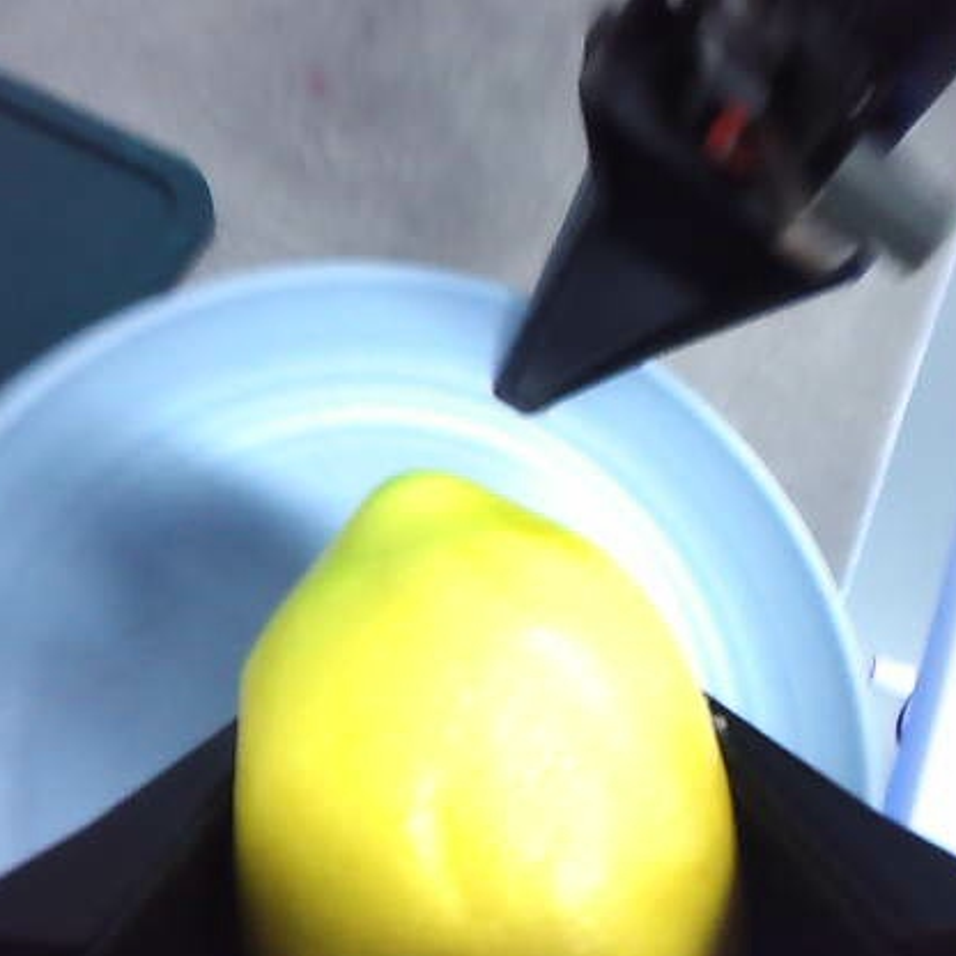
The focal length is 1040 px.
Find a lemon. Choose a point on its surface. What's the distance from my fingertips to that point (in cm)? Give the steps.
Where the fingertips would meet: at (487, 724), depth ≈ 13.3 cm
Lemon: at (488, 839), depth ≈ 8.7 cm
Forward = object depth - fingertip depth = 8.7 - 13.3 = -4.6 cm
Right of the fingertips ≈ 0.0 cm
Down from the fingertips ≈ 0.0 cm
Total distance = √(forward² + right² + down²) = √((-4.6)² + 0.0² + 0.0²) = 4.6 cm
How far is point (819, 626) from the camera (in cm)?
25.3
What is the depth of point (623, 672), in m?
0.098
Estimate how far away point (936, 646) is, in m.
0.344
